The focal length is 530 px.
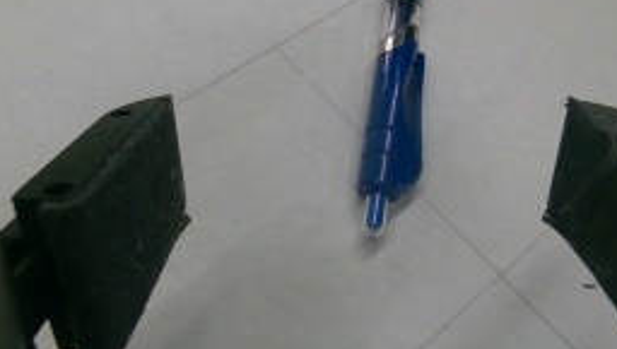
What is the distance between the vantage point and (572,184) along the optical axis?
9.3cm

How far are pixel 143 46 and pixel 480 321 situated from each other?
0.12 metres

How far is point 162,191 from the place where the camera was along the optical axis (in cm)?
10.0

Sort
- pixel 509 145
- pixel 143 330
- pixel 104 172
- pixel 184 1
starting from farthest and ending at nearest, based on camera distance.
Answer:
pixel 184 1 → pixel 509 145 → pixel 143 330 → pixel 104 172

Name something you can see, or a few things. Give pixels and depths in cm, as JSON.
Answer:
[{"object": "blue pen", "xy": [396, 95], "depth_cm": 14.1}]

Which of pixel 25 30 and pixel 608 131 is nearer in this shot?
pixel 608 131

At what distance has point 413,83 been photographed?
0.15 meters

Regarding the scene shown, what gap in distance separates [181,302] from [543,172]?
0.10 metres

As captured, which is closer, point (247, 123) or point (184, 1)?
point (247, 123)

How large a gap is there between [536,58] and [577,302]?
7.6cm

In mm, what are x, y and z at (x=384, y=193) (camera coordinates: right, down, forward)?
(19, 5, 131)

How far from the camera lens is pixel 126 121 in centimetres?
9.3

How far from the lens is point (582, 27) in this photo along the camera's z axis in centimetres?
16.6

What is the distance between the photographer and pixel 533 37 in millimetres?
164

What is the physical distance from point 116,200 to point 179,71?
0.08m

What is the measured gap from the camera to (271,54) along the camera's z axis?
6.32 inches

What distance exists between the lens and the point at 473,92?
15.4 centimetres

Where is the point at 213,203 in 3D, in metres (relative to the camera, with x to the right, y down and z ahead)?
(-0.024, 0.008, 0.137)
